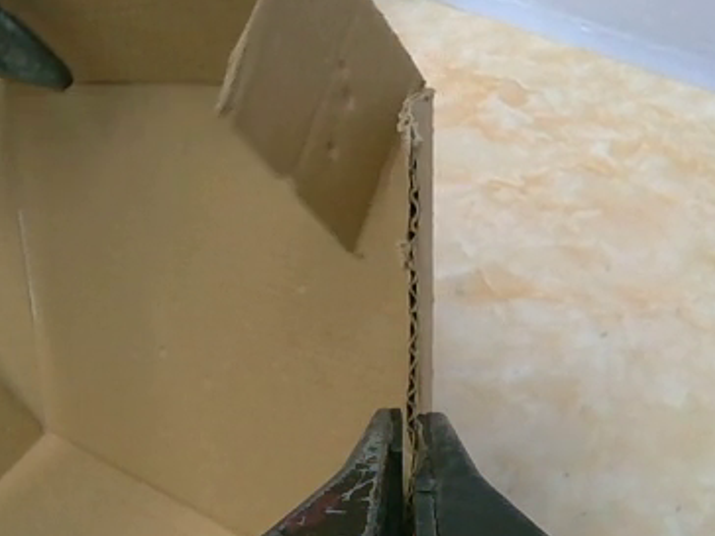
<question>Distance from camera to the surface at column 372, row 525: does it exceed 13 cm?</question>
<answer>No</answer>
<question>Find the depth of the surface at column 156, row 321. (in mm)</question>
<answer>299 mm</answer>
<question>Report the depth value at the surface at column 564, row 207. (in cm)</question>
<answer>48.8 cm</answer>
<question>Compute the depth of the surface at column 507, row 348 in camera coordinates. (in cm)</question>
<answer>41.6 cm</answer>
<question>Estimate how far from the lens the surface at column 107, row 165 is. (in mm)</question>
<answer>293 mm</answer>
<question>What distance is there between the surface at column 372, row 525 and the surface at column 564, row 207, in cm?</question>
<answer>42.7 cm</answer>
